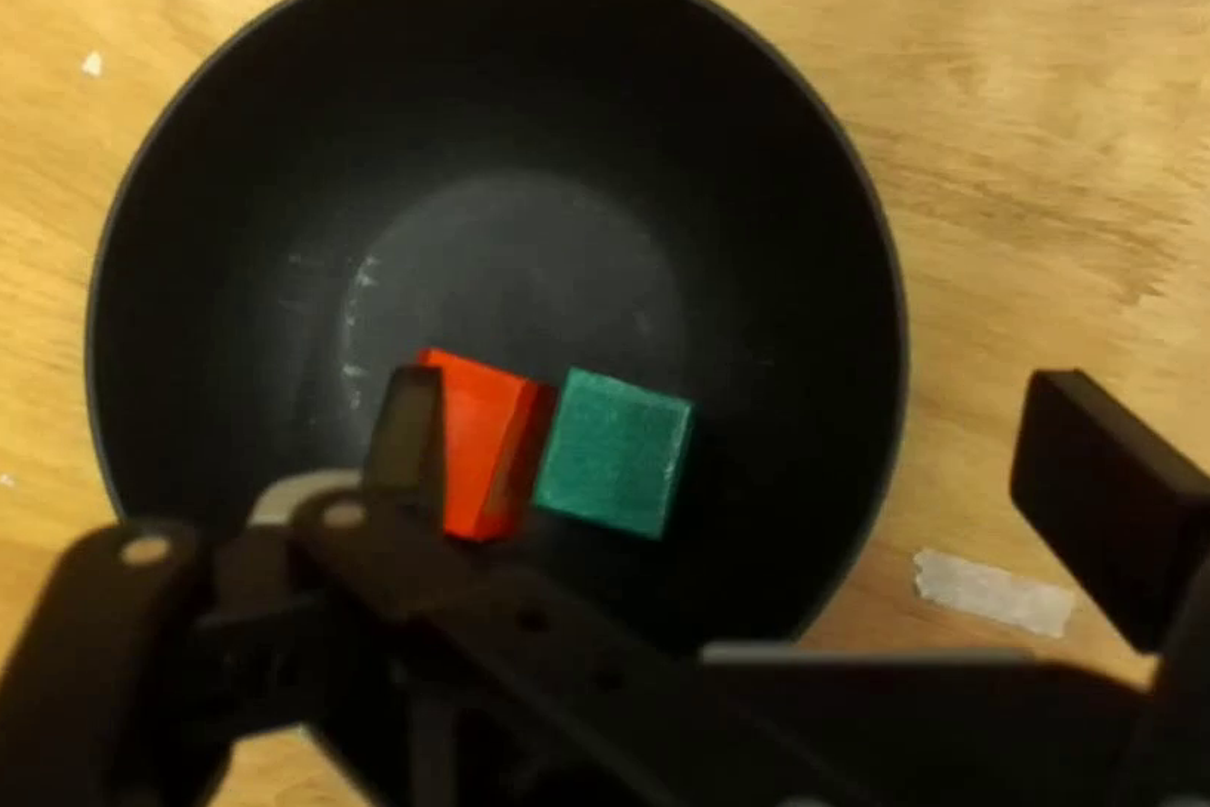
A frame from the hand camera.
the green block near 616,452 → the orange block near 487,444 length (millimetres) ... 32
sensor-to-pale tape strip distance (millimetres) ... 273
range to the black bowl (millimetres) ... 265
